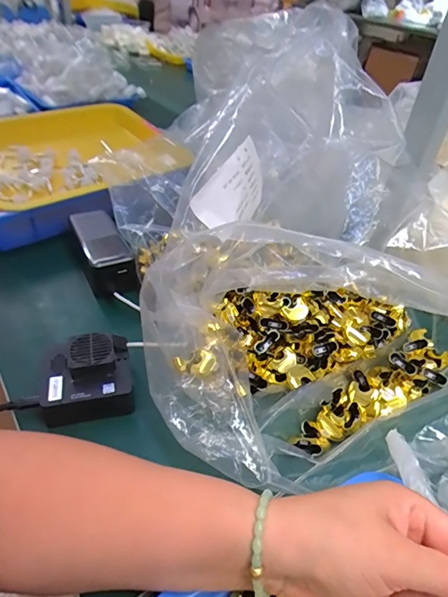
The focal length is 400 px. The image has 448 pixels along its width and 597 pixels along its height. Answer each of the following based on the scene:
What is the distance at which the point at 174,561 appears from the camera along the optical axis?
227 mm

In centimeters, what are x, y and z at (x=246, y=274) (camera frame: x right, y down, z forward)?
(1.6, -1.7, 27.9)

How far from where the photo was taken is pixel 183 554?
0.740ft

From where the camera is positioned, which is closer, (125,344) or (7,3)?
(125,344)

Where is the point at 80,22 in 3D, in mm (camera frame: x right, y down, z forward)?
(-640, -1233, 1785)

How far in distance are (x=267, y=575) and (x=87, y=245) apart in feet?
1.275

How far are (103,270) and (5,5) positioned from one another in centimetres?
157.2

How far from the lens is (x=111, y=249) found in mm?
488

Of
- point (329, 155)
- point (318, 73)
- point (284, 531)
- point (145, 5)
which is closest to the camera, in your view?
point (284, 531)

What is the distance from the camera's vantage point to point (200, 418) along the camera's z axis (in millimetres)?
329

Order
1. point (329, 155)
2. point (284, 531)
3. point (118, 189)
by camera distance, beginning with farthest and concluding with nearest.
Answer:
1. point (118, 189)
2. point (329, 155)
3. point (284, 531)

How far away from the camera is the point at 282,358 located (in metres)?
0.397

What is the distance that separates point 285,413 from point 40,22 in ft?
6.701

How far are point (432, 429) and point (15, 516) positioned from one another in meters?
0.329

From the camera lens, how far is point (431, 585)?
8.18 inches

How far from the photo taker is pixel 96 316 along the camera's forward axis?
0.477 metres

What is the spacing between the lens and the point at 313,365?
15.60 inches

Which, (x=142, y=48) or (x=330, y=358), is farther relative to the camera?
(x=142, y=48)

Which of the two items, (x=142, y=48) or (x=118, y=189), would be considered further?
(x=142, y=48)

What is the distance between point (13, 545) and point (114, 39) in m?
1.723

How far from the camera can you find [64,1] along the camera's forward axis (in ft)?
5.577

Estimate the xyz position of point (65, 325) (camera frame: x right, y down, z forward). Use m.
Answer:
(-0.178, 0.031, 0.450)
